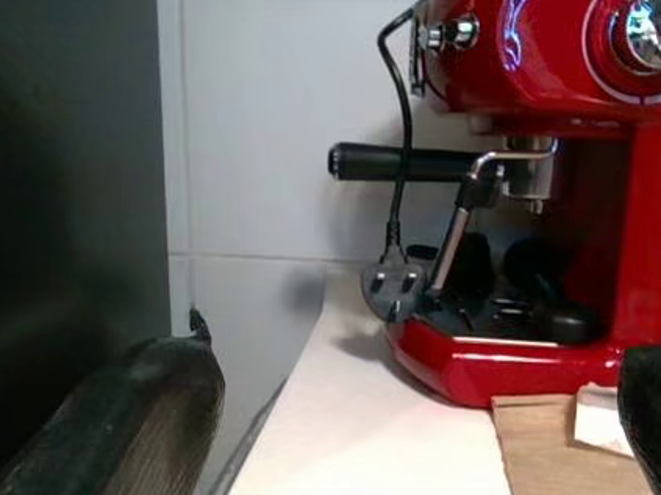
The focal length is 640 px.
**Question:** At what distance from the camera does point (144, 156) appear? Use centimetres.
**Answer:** About 54.6 centimetres

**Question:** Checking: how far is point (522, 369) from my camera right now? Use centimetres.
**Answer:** About 38.0 centimetres

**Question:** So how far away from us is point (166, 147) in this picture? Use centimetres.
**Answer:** About 62.8 centimetres

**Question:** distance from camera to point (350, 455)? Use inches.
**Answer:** About 12.3 inches

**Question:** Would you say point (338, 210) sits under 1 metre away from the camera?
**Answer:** Yes

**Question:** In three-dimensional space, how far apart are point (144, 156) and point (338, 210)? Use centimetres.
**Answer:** About 18.1 centimetres

